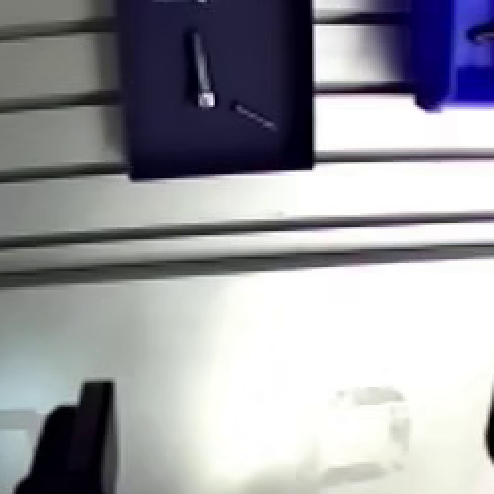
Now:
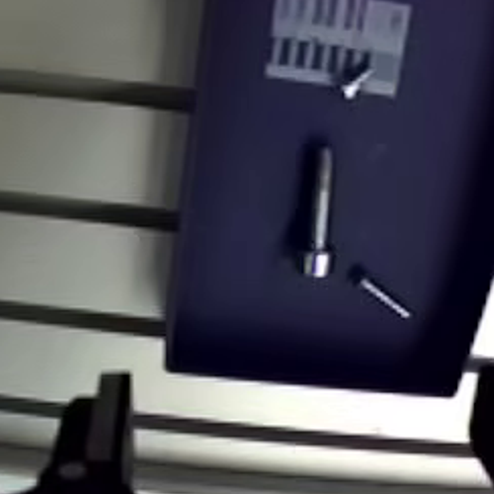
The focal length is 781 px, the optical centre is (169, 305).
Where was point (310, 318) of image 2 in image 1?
[212, 137]
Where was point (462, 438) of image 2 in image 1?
[340, 210]
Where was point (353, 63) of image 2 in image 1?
out of view
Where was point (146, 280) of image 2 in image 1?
[112, 137]
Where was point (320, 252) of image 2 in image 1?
[207, 92]
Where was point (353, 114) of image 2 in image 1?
[208, 12]
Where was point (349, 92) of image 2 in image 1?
out of view
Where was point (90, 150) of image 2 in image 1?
[63, 64]
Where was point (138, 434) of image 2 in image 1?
[125, 244]
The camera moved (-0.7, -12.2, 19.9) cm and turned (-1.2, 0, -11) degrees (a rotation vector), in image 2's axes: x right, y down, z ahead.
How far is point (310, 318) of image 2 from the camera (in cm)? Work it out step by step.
Match in image 1: (212, 137)
Lens distortion: small
With the camera's turn undone = (212, 137) rotated by (1.2, 0, 11) degrees = (245, 131)
Disparity in y = 131 - 318 = -187 px
Pixels from centre = 131 - 305 = -174 px
Depth = (focal length * move down - pixels from centre * move ahead) / disparity = (781 * (-12.2) - (-174) * 19.9) / (-187) = (-9528.2 - (-3462.6)) / (-187) = -6065.6 / (-187) = 32.4 cm
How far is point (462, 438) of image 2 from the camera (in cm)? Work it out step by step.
Match in image 1: (340, 210)
Lens distortion: too large to triangulate
Depth by eye ≈ 36.2 cm
